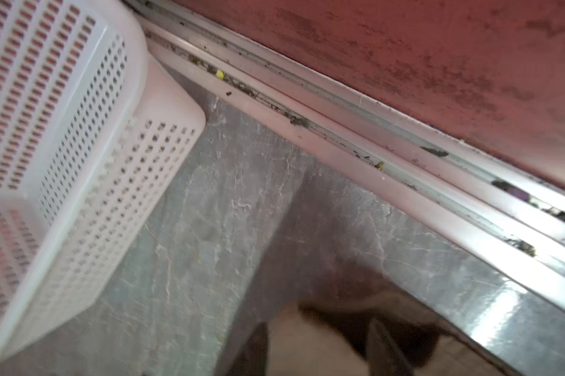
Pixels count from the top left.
(1) To centre the brown cloth at (402, 366) in view, should the wrist camera pan left or right? Return JSON.
Solution: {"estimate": "right"}
(2) If x were measured leftward from the right edge, which of the brown cloth at (402, 366) and the image centre would have the higher x, the centre or the object? Return JSON.
Solution: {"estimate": "the centre"}
(3) Turning the camera which way, right or left, would fail to move the white perforated basket at (90, 124) toward the centre of the frame? Return JSON.
Solution: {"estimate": "right"}
